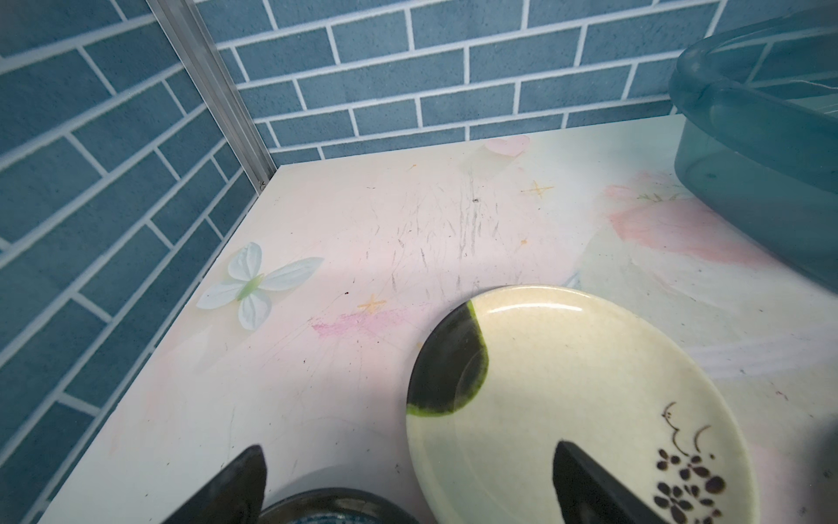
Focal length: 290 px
> Along the tool's pointing axis, how far past the tip is the pale yellow floral plate seen at (567, 398) (inches)?
2.3 inches
> How far in front of the end effector tip, along its axis, is the dark-rimmed plate seen at (335, 498) (inches)?
0.8 inches
> Determine the lateral and vertical displacement of the end effector required to align it with the dark-rimmed plate seen at (335, 498) in the end effector's frame. Answer in inches.
left: 1.4 inches, down: 2.6 inches
> Left of the end effector or right of it, where's the pale yellow floral plate seen at (567, 398)?
right
